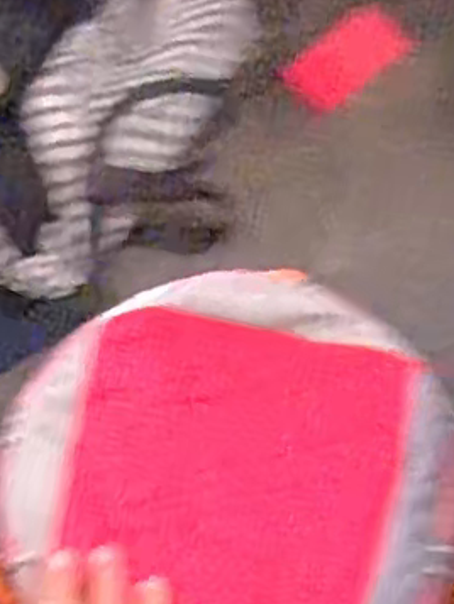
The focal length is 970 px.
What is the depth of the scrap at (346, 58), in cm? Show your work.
Edge pixels: (297, 98), (396, 19)
Real size ≈ 14.2 cm
Size in the image = sqrt((396 - 297)^2 + (98 - 19)^2) = 127 px
Distance = focal length * real size / size in the image = 970 * 14.2 / 127 = 108.5 cm
